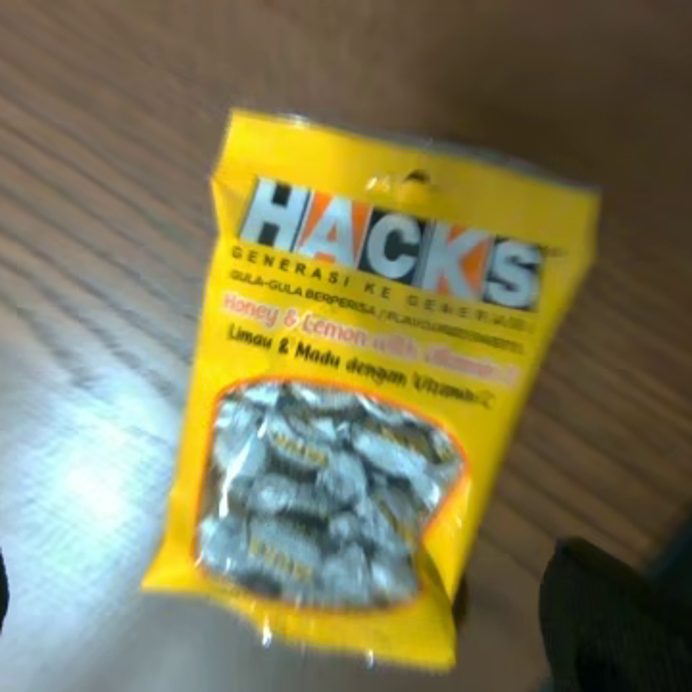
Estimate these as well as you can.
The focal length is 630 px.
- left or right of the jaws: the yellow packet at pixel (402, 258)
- Right.
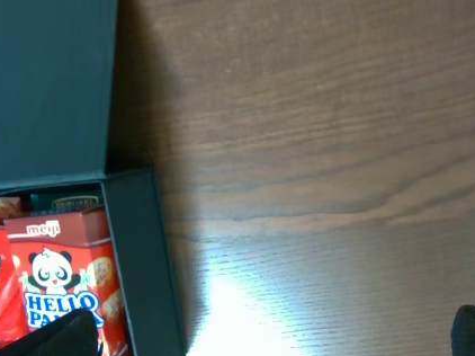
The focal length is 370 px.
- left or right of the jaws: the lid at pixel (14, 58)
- Left.
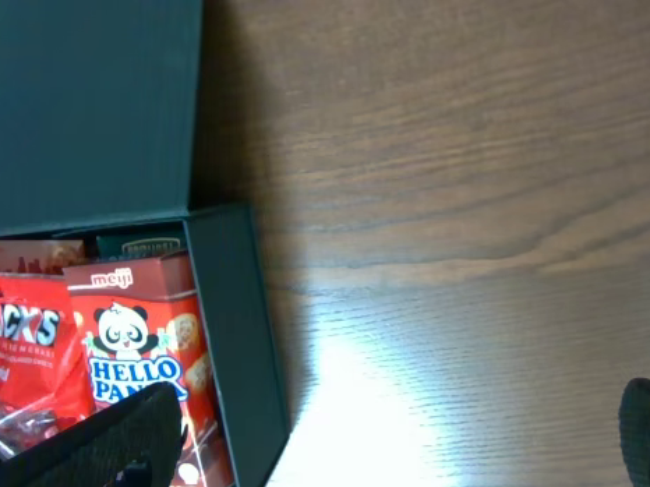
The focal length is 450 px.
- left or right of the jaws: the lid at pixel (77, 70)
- Left.
